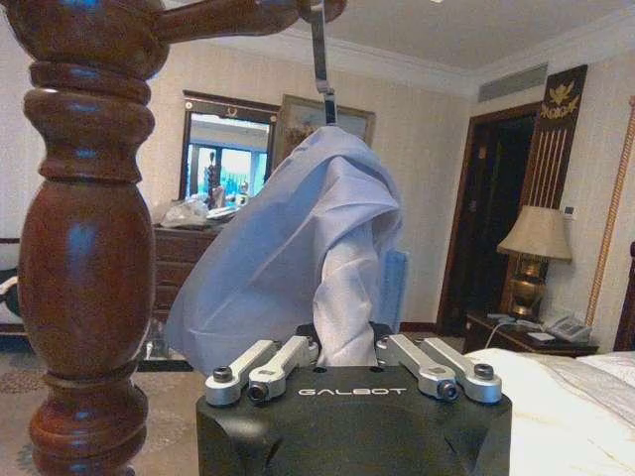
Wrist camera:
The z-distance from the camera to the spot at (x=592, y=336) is 92 in.
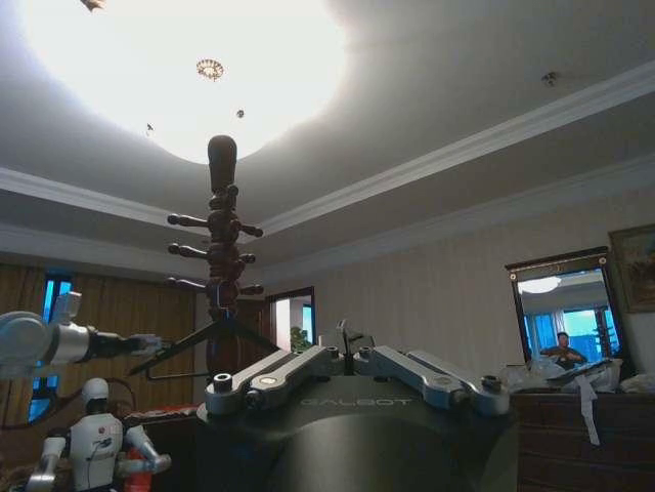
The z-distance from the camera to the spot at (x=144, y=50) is 73 in.
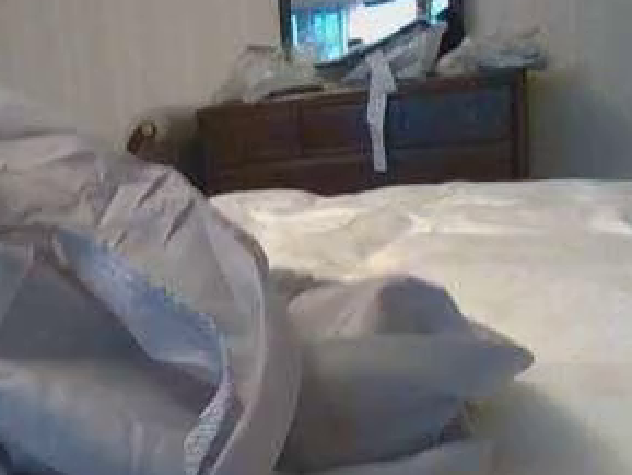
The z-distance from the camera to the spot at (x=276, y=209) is 62 in.
